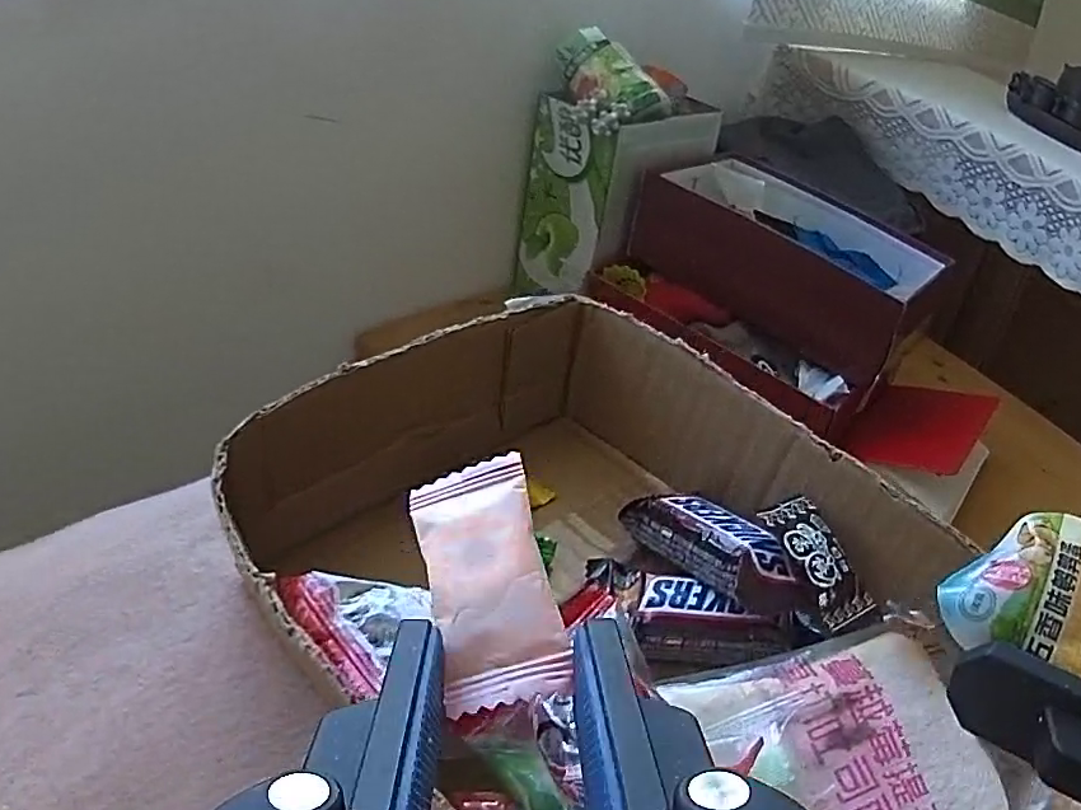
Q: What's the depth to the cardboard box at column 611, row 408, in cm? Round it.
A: 33 centimetres.
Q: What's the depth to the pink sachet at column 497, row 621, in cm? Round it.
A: 13 centimetres.
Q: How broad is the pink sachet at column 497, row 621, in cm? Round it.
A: 2 centimetres.
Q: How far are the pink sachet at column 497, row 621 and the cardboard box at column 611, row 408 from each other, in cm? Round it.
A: 21 centimetres.
